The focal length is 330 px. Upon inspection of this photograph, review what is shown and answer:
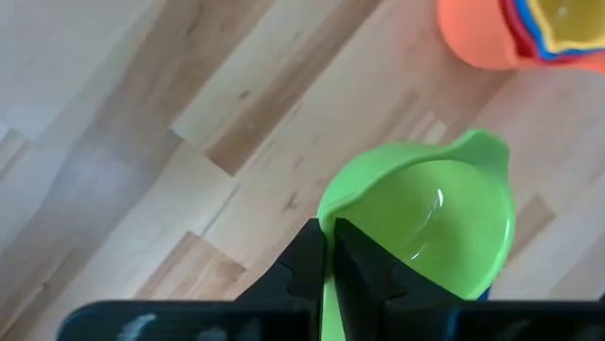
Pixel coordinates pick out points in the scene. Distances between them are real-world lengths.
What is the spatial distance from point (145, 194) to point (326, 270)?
13.0cm

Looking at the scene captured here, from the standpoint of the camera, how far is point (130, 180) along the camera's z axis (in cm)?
17.8

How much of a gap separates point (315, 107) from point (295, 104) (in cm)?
1.2

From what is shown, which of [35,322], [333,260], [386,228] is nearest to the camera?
[333,260]

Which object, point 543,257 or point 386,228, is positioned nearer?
point 386,228

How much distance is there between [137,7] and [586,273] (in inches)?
15.12

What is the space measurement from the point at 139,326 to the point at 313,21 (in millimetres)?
182

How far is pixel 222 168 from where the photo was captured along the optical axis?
18.8 centimetres

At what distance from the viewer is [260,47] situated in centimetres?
18.0

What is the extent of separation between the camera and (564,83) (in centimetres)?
23.3

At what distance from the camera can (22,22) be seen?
0.502 ft

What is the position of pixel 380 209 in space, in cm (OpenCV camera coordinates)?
(2.9, 1.5, 12.3)

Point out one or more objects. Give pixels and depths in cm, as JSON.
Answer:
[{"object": "bowl", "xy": [429, 221], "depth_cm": 12.9}]

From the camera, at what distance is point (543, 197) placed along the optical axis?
24.9 centimetres

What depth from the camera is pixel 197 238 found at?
193 mm

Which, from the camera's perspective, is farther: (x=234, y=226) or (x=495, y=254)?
(x=234, y=226)

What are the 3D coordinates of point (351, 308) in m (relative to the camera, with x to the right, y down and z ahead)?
(0.012, 0.033, 0.078)

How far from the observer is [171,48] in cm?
17.0
